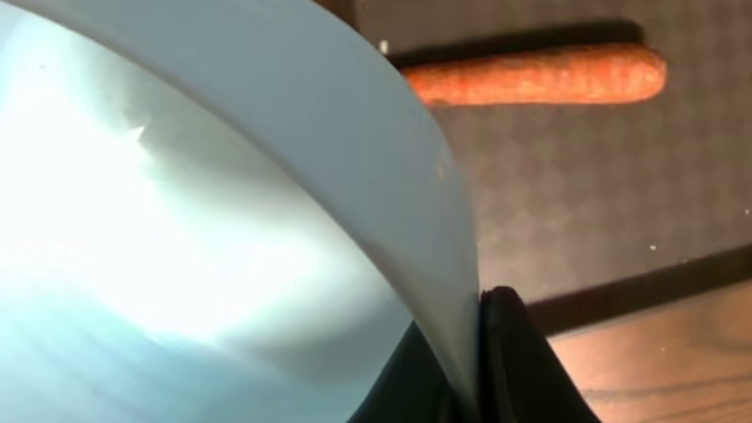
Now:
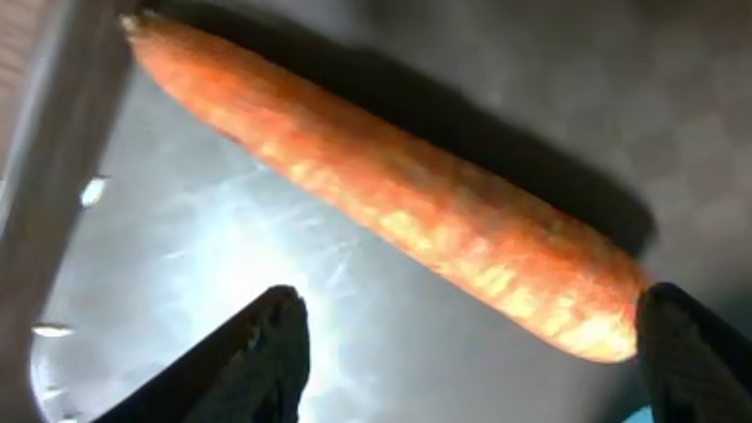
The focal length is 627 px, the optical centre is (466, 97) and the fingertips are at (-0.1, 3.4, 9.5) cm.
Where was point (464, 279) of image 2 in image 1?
[567, 94]
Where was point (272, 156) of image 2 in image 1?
[457, 96]
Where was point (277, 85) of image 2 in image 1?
[441, 68]
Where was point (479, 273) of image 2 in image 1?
[571, 86]
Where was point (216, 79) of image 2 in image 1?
[418, 80]
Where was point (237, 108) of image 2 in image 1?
[433, 86]
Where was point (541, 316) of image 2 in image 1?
[610, 88]
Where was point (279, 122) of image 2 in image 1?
[451, 81]
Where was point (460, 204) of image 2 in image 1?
[543, 62]
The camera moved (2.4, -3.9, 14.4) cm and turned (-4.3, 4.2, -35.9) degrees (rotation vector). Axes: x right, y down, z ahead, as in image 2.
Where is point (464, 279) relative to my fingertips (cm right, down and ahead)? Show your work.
Match in image 1: (567, 94)
Lens distortion: small
Corrected for the turn = (567, 94) rotated by (4.3, -4.2, 35.9) degrees = (520, 96)
Shift in y = 96 - 279 = -183 px
Pixels from centre = 96 - 97 = -1 px
Depth = (focal length * move down - pixels from centre * move ahead) / shift = (627 * (-3.9) - (-1) * 14.4) / (-183) = (-2445.3 - (-14.4)) / (-183) = -2430.9 / (-183) = 13.3 cm
Right of the camera = (x - centre x) * depth / focal length = (464 - 466) * 13.3 / 627 = 0.0 cm
Down from the camera = (y - centre y) * depth / focal length = (279 - 97) * 13.3 / 627 = 3.9 cm
Offset = (right, down, depth) - fingertips = (0.0, 3.9, 13.3) - (-0.1, 3.4, 9.5) = (0.1, 0.5, 3.8) cm
Between the fingers? no
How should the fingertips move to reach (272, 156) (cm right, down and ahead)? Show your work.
Match in image 1: (457, 96)
Lens distortion: small
Corrected for the turn = (457, 96) rotated by (4.3, -4.2, 35.9) degrees = (430, 33)
Shift in x = 430 - 272 = 158 px
Pixels from centre = 430 - 466 = -36 px
Depth = (focal length * move right - pixels from centre * move ahead) / shift = (627 * 2.4 - (-36) * 14.4) / 158 = (1504.8 - (-518.4)) / 158 = 2023.2 / 158 = 12.8 cm
Right of the camera = (x - centre x) * depth / focal length = (272 - 466) * 12.8 / 627 = -4.0 cm
Down from the camera = (y - centre y) * depth / focal length = (156 - 97) * 12.8 / 627 = 1.2 cm
Offset = (right, down, depth) - fingertips = (-4.0, 1.2, 12.8) - (-0.1, 3.4, 9.5) = (-3.9, -2.2, 3.3) cm
Between the fingers? no
